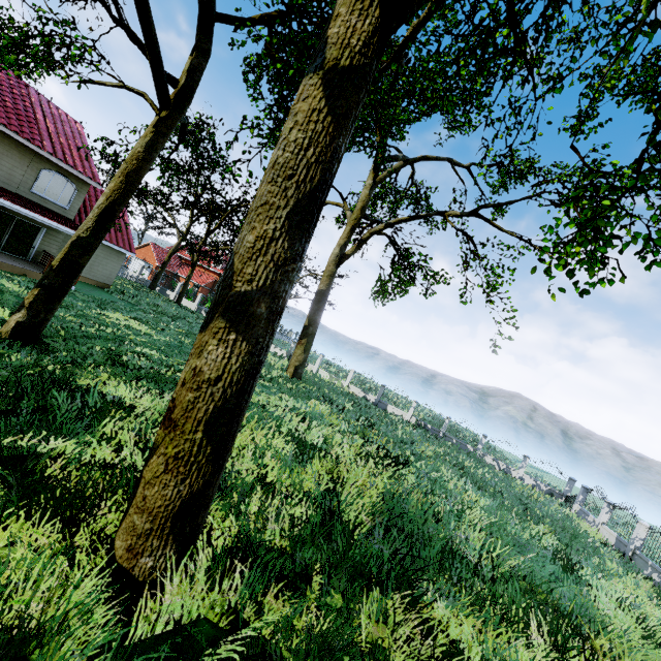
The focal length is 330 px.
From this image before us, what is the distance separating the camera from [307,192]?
12.0ft

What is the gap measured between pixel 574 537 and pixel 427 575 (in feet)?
45.3

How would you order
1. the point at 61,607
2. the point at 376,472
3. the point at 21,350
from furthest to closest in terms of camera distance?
the point at 376,472 → the point at 21,350 → the point at 61,607

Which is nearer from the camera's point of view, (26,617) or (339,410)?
(26,617)

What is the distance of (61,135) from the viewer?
19.4m

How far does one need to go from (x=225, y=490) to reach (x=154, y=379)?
18.5 feet

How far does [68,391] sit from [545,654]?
10.5 meters

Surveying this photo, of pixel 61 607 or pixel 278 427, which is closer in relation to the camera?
pixel 61 607

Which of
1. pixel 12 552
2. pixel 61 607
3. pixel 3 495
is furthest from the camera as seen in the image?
pixel 3 495

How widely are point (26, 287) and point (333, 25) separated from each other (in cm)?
1773

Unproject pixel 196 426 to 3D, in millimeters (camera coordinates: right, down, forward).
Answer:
(-1522, 1087, 3760)

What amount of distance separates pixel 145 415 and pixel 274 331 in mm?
5542

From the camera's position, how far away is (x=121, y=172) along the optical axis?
9.53 meters

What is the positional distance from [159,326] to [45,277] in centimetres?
1114

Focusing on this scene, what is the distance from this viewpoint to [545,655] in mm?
5652

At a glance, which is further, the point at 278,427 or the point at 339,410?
the point at 339,410

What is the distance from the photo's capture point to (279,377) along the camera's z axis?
2159cm

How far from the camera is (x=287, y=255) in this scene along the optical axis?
373 cm

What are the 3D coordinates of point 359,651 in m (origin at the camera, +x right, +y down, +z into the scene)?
(0.41, 4.43, 4.57)

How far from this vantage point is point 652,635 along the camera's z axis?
922 centimetres

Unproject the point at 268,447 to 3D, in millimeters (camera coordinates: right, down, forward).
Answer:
(-1793, 3364, 9484)

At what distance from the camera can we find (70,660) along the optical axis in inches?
120

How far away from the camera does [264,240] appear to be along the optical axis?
3.66 metres
